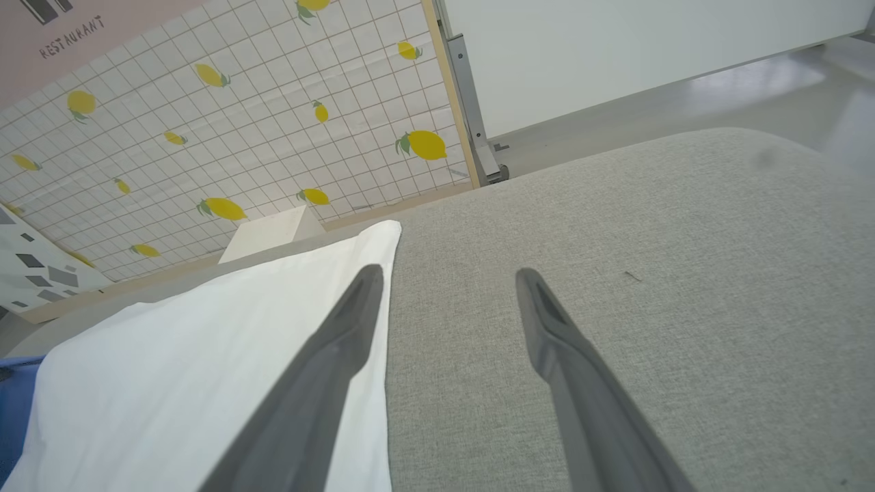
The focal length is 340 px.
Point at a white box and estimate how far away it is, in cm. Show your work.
Position in the image: (270, 233)
Endpoints: (229, 244), (316, 218)
Span in pixels = √((316 − 229)² + (244 − 218)²) = 91 px
Physical span ≈ 23.5 cm
Depth = focal length × physical span ÷ span in pixels = 340 × 23.5 ÷ 91 = 87.8 cm
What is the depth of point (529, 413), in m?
0.188
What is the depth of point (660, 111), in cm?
93.3
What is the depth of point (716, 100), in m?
0.897
